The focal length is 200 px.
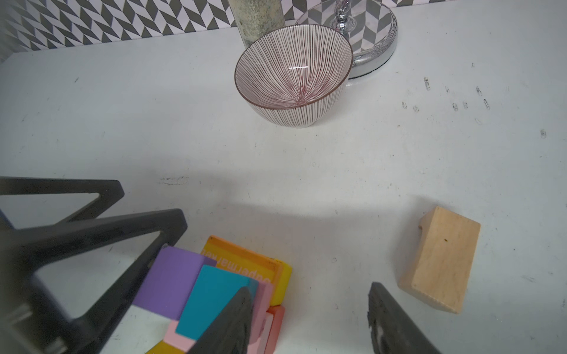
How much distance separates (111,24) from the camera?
0.38m

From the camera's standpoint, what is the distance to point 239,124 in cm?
24.6

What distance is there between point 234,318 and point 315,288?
0.331 feet

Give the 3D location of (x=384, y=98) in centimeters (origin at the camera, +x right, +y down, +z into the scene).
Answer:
(9.4, -9.9, 23.3)

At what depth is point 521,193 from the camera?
0.553 ft

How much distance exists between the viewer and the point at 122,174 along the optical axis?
23.8 cm

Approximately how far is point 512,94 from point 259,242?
11.90 inches

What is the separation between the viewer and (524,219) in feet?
0.53

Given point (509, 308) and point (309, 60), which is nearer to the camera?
point (509, 308)

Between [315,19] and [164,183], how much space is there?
28.6 cm

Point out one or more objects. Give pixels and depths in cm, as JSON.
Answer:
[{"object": "teal block", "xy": [211, 297], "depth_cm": 9.7}, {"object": "wood arch", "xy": [441, 260], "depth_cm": 13.0}, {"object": "purple block", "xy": [171, 276], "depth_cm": 10.4}]

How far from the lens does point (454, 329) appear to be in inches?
5.41

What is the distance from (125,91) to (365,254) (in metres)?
0.41

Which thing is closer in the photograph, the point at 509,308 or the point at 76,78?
the point at 509,308

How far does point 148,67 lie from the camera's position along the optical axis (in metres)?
0.33

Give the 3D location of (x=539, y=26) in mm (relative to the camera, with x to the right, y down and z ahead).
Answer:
(297, -195, 250)

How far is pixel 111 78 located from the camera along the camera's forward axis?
0.33m
